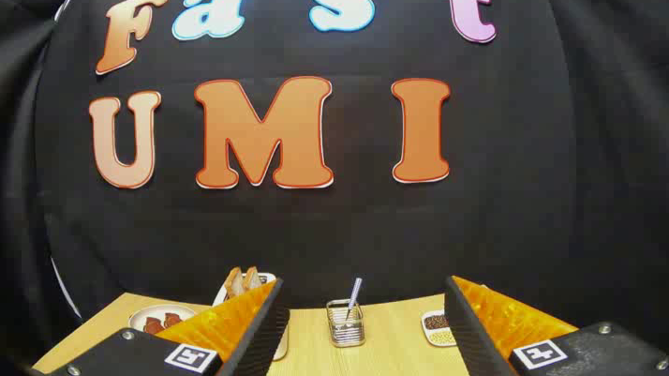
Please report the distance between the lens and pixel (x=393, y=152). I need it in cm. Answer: 69.5 cm
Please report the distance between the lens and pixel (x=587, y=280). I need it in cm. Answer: 66.4 cm
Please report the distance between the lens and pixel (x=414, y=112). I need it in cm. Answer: 68.2 cm
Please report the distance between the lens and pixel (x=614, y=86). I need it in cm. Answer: 53.1 cm
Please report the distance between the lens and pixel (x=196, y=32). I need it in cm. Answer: 67.1 cm
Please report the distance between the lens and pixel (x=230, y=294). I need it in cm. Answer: 53.7 cm
